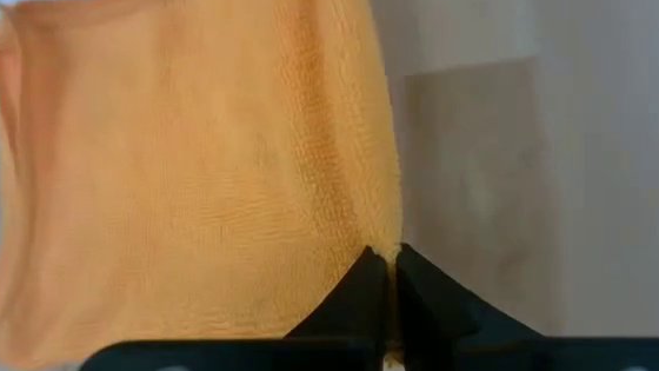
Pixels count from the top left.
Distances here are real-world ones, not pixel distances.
range the spot at <514, 159> to the spot at <152, 279>: 0.145 m.
range the spot at <570, 48> to the spot at <452, 154>: 0.050 m.
range the spot at <477, 227> to the spot at <577, 152>: 0.040 m.
camera range to the spot at <152, 279>: 0.157 m.
depth reading for the spot at <577, 152>: 0.118 m.
the spot at <514, 159> distance to camera: 0.123 m.
the spot at <204, 169> observed depth: 0.156 m.
the spot at <570, 48> depth value: 0.120 m.
